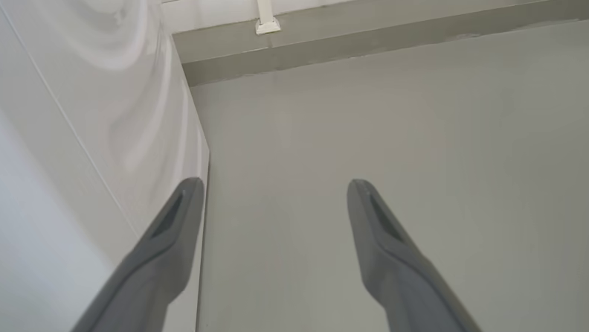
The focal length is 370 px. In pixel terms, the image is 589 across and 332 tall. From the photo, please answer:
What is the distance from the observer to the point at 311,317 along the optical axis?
0.500 meters

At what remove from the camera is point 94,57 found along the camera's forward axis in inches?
12.61

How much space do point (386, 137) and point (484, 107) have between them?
0.773 feet

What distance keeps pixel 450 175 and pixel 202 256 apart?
458 mm

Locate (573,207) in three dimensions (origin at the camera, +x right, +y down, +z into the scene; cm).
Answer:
(43.2, 6.4, 59.8)

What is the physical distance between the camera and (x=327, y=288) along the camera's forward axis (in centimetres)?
53.1

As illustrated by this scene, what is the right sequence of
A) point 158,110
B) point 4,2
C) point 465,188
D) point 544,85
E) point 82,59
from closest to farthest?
point 4,2, point 82,59, point 158,110, point 465,188, point 544,85

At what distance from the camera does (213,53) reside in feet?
3.378

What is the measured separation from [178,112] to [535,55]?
91.6 centimetres

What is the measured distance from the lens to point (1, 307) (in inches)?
12.43

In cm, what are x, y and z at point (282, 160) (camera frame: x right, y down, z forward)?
(-2.8, -1.2, 76.0)

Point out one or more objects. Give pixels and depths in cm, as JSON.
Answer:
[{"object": "low kerb", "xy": [421, 22], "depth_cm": 103.7}]

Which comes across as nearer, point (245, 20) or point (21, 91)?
point (21, 91)

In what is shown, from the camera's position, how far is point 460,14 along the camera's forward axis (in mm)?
1039

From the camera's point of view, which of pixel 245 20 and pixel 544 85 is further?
pixel 245 20

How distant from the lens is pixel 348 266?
21.88 inches

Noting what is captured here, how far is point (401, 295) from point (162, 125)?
47.0 centimetres

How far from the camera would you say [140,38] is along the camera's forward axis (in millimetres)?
457
